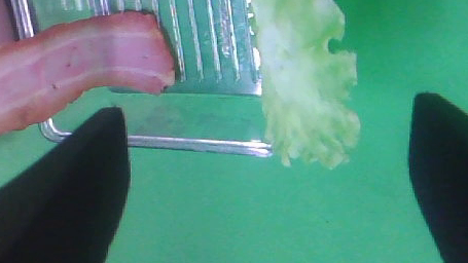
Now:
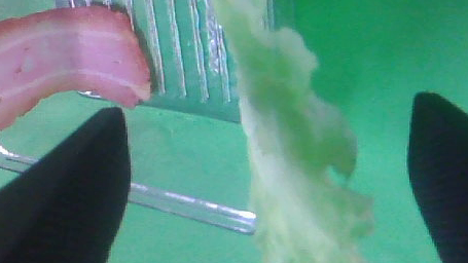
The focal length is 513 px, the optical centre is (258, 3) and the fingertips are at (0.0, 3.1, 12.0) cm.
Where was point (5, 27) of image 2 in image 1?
[59, 29]
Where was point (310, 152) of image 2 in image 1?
[316, 36]
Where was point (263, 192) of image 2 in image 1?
[280, 105]
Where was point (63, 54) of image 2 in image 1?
[101, 54]
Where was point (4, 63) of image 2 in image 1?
[59, 58]
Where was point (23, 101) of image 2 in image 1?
[72, 90]
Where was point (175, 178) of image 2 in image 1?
[204, 131]
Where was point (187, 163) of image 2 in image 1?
[211, 124]
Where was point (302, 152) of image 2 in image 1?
[311, 40]
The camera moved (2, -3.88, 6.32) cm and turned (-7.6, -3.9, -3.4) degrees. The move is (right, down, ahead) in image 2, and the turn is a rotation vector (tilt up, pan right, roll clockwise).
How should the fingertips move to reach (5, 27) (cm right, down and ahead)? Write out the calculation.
Match in image 1: (59, 29)
Lens distortion: small
Corrected for the turn = (59, 29) rotated by (7.6, 3.9, 3.4) degrees = (98, -50)
Parallax in x = 98 - 5 = 93 px
Pixels from centre = 98 - 258 = -160 px
Depth = (focal length * move right - pixels from centre * move ahead) / parallax = (513 * 2 - (-160) * 6.32) / 93 = (1026 - (-1011.2)) / 93 = 2037.2 / 93 = 21.9 cm
Right of the camera = (x - centre x) * depth / focal length = (5 - 258) * 21.9 / 513 = -10.8 cm
Down from the camera = (y - centre y) * depth / focal length = (27 - 3) * 21.9 / 513 = 1.0 cm
Offset = (right, down, depth) - fingertips = (-10.8, 1.0, 21.9) - (0.0, 3.1, 12.0) = (-10.8, -2.1, 9.9) cm
Between the fingers? no
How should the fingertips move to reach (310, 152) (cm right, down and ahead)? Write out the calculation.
Match in image 1: (316, 36)
Lens distortion: small
Corrected for the turn = (316, 36) rotated by (7.6, 3.9, 3.4) degrees = (352, -28)
Parallax in y = -28 - 152 = -180 px
Pixels from centre = -28 - 3 = -31 px
Depth = (focal length * move down - pixels from centre * move ahead) / parallax = (513 * (-3.88) - (-31) * 6.32) / (-180) = (-1990.44 - (-195.92)) / (-180) = -1794.52 / (-180) = 10.0 cm
Right of the camera = (x - centre x) * depth / focal length = (310 - 258) * 10.0 / 513 = 1.0 cm
Down from the camera = (y - centre y) * depth / focal length = (152 - 3) * 10.0 / 513 = 2.9 cm
Offset = (right, down, depth) - fingertips = (1.0, 2.9, 10.0) - (0.0, 3.1, 12.0) = (1.0, -0.2, -2.0) cm
Between the fingers? yes
